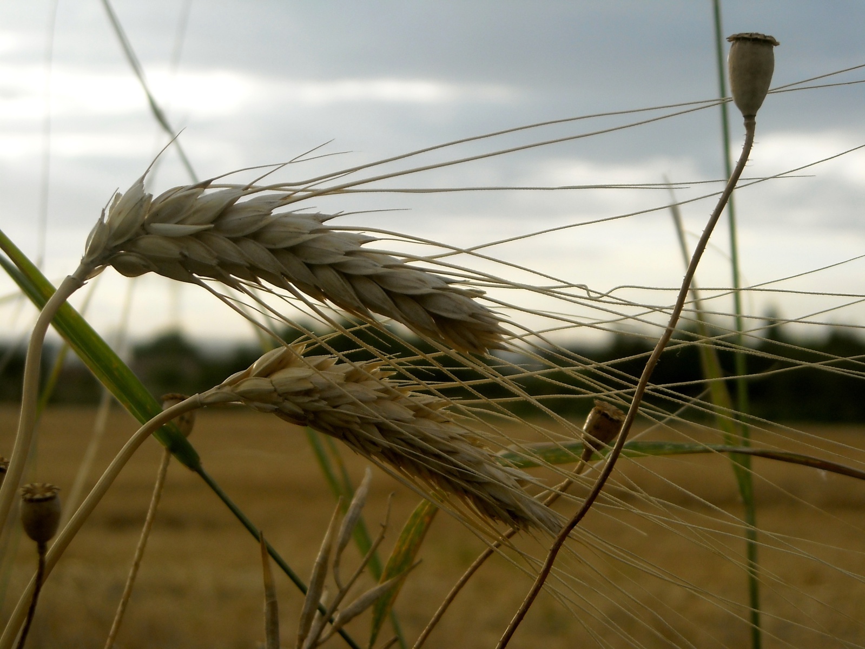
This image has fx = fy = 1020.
Not the pixel distance, the real one: how far is the poppy seed pod @ 751,69 from the surface at 440,451? Roughly is fine. Say it as you would aloud.
Answer: Nine centimetres.
Not the pixel distance, the real one: how far is the surface at 408,440 from the surface at 198,259? Roughly is fine. Say it as you would aloud.
Answer: Five centimetres.
Compute the depth of the surface at 420,323 in camera coordinates. Roughly is fine. Say it as you would aloud.
Answer: Nineteen centimetres.
What's the range from the camera to the poppy seed pod @ 751,69? Roughly is fine. Say it as you would aloud.
Answer: Eighteen centimetres.
